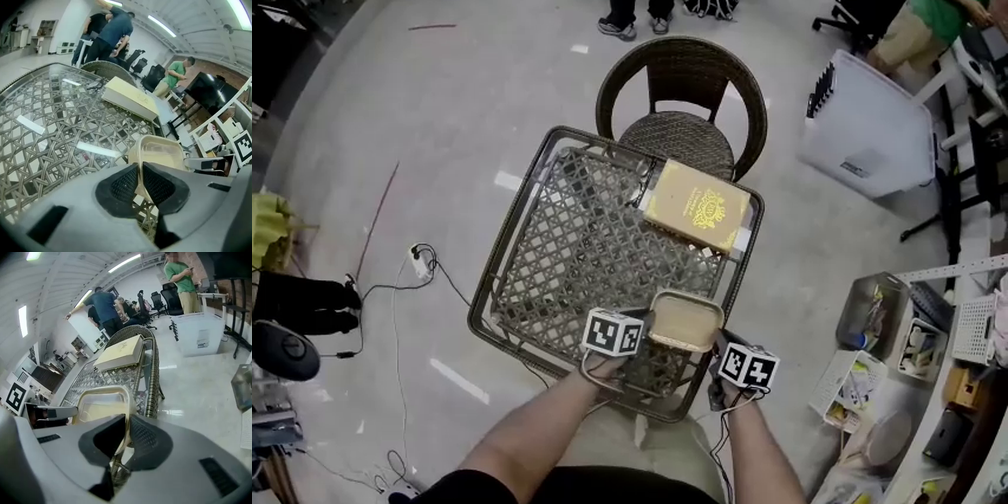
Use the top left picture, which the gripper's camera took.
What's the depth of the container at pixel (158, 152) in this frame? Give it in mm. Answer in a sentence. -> I'd say 142 mm.
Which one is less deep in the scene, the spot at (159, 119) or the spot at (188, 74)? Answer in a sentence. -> The spot at (159, 119) is in front.
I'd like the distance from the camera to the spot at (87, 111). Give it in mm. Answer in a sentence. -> It's 195 mm away.
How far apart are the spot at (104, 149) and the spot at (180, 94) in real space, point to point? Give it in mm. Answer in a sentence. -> That's roughly 2502 mm.
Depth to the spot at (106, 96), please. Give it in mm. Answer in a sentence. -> That's 229 mm.
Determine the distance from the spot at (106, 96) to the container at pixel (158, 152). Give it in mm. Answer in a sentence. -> The distance is about 217 mm.
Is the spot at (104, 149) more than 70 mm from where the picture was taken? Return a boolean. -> True
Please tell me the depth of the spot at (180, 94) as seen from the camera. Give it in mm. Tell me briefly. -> About 1773 mm.
